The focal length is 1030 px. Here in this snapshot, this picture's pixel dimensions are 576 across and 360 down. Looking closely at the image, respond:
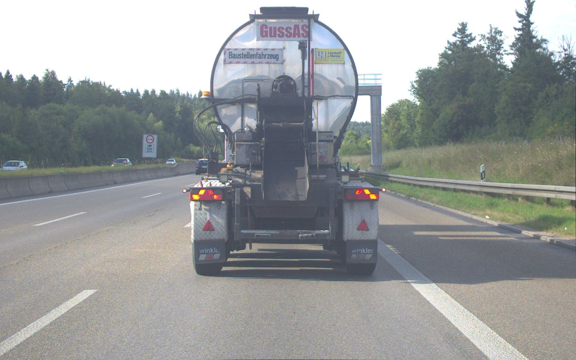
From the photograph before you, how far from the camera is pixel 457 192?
38770 mm

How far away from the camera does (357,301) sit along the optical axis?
11.1 meters

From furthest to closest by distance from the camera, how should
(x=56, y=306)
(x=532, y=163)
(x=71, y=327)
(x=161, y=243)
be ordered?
(x=532, y=163) → (x=161, y=243) → (x=56, y=306) → (x=71, y=327)

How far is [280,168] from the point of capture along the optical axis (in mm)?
13366

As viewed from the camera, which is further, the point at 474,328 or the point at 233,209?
the point at 233,209

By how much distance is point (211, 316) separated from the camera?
9945mm

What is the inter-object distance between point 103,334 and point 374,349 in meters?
2.41

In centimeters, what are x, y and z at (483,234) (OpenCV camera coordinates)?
(410, 119, 2141)

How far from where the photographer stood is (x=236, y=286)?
40.7ft

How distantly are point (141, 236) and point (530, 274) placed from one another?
29.6 ft

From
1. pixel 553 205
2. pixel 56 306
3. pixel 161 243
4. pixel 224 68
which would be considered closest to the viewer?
pixel 56 306

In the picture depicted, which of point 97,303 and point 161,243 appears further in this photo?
point 161,243

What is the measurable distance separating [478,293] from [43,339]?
17.5 feet

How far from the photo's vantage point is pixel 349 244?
44.6 feet

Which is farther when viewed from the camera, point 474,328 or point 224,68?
point 224,68

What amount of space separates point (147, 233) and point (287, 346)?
13006 mm

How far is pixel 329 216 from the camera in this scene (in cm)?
1345

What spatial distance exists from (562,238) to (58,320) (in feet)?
41.9

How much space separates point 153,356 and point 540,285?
633 centimetres

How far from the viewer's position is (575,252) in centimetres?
1748

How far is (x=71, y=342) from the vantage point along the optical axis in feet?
28.2

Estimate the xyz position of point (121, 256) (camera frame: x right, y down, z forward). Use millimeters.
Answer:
(-2599, 1255, 16186)

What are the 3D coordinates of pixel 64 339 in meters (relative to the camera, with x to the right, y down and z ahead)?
(-1.88, 1.37, 8.73)
